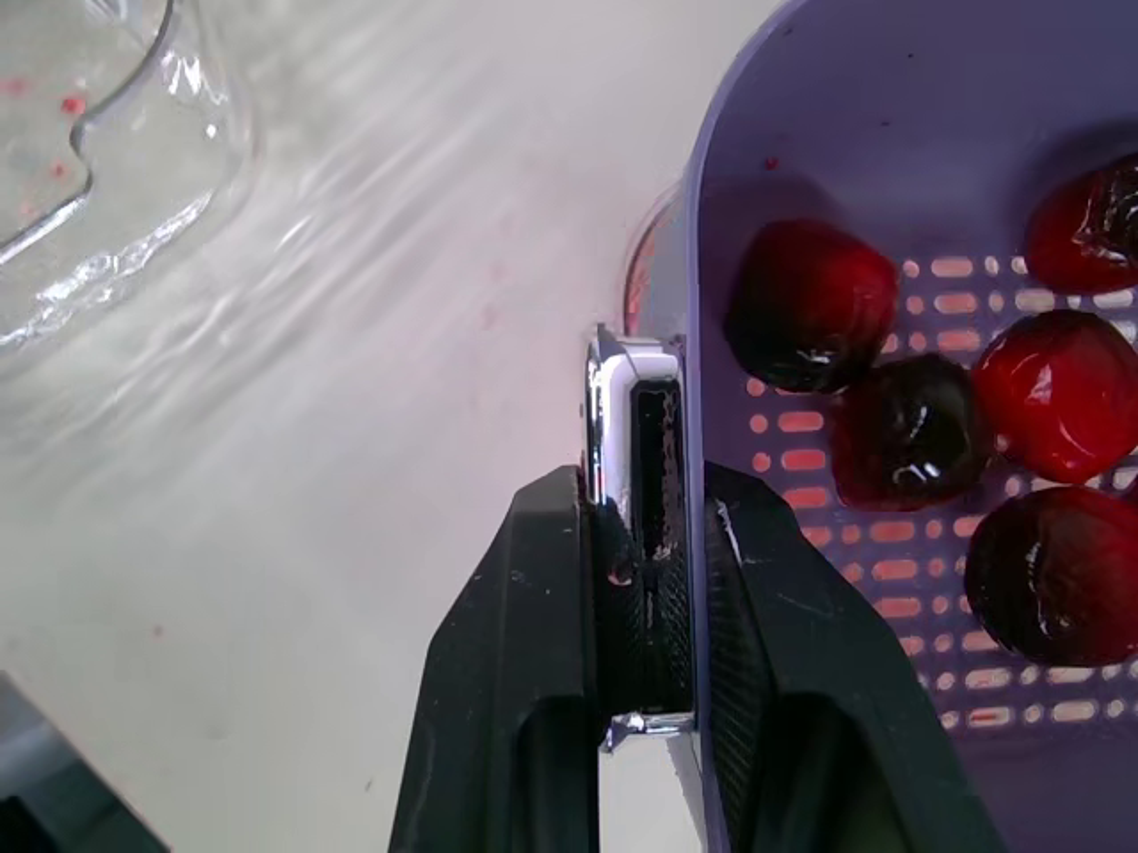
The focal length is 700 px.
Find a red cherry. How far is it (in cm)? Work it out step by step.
Position in the image: (811, 311)
Edges: (782, 386), (840, 232)
Size in the image = √((840 - 782)² + (386 - 232)²) = 165 px
Real size ≈ 2.8 cm
Distance from the camera = focal length · real size / size in the image = 700 · 2.8 / 165 = 11.9 cm
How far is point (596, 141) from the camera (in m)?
0.233
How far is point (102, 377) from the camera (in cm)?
21.0
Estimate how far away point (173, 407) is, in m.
0.211
